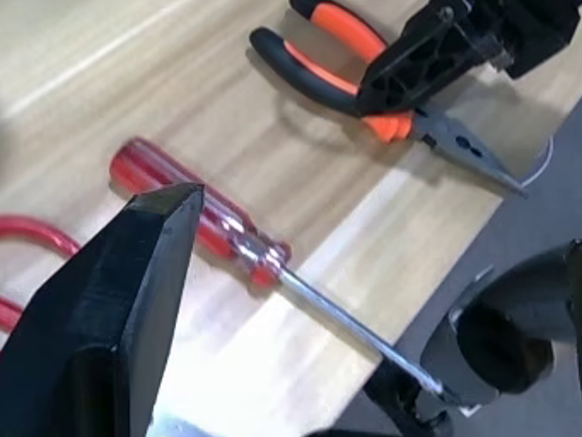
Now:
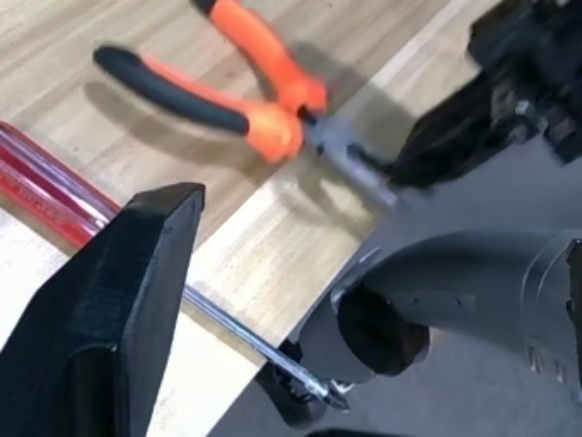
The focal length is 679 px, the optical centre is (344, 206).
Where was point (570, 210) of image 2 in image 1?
out of view
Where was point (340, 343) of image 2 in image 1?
[460, 362]
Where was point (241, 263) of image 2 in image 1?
[356, 262]
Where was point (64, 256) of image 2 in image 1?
[195, 261]
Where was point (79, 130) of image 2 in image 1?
[202, 149]
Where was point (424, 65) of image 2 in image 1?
hidden
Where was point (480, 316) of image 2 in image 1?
out of view
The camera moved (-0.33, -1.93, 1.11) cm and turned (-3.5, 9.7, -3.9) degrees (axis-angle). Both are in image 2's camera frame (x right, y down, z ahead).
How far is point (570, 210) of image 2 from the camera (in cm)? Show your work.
In image 1: out of view, so can't triangulate
Depth by eye ≈ 135.1 cm
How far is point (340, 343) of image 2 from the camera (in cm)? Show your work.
In image 1: (460, 362)
Lens distortion: small
Corrected for the turn = (460, 362) rotated by (3.5, -9.7, 3.9) degrees = (334, 321)
Disparity in y = 321 - 343 = -22 px
Pixels from centre = 321 - 206 = 115 px
Depth = (focal length · move down - pixels from centre · move ahead) / disparity = (679 · (-1.93) - 115 · 1.11) / (-22) = (-1310.47 - 127.65) / (-22) = -1438.12 / (-22) = 65.4 cm
